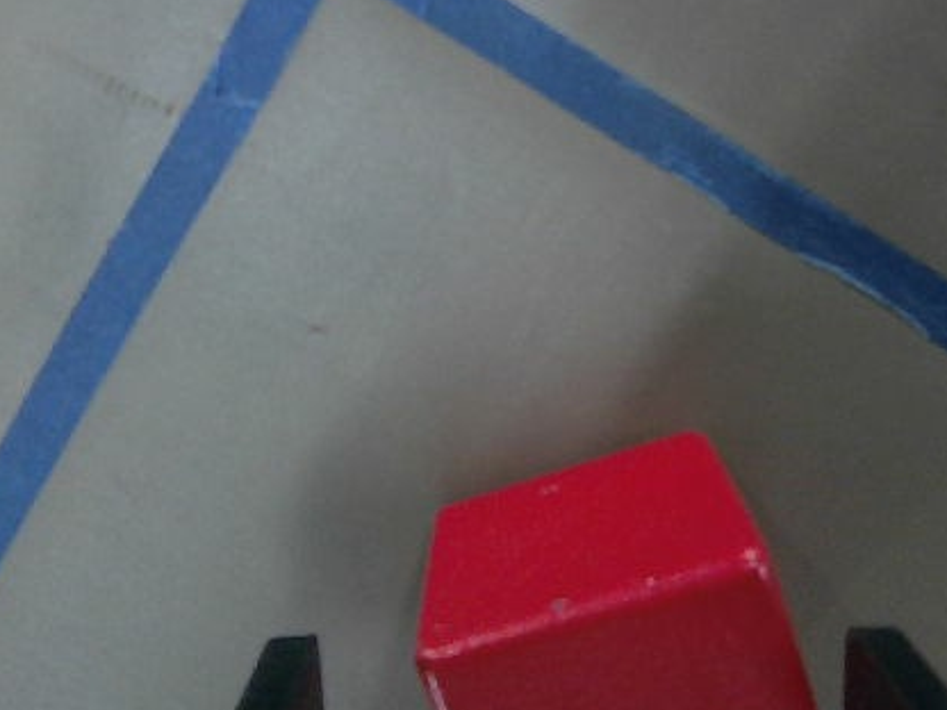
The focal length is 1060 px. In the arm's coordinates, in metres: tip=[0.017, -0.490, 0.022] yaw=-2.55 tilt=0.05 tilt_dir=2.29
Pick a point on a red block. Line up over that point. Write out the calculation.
Red block: at (613, 667)
Going straight down, the gripper lands at: (577, 673)
Error right in the picture ≈ 0.003 m
Error up in the picture ≈ 0.012 m
Picture right, in the arm's axes = (cos(yaw), sin(yaw)) = (cos(-2.55), sin(-2.55)) = (-0.830, -0.558)
Picture up, in the arm's axes = (-sin(yaw), cos(yaw)) = (0.558, -0.830)
Move = error right × picture right + error up × picture up = 0.003 × (-0.830, -0.558) + 0.012 × (0.558, -0.830) = (0.004, -0.012) m
Goal = tip + move = (0.017, -0.490) + (0.004, -0.012) = (0.021, -0.502) m
Distance to move = √(0.004² + (-0.012)²) = 0.013 m
Lined up before the move (within 0.02 m)? 0.013 < 0.02, so yes
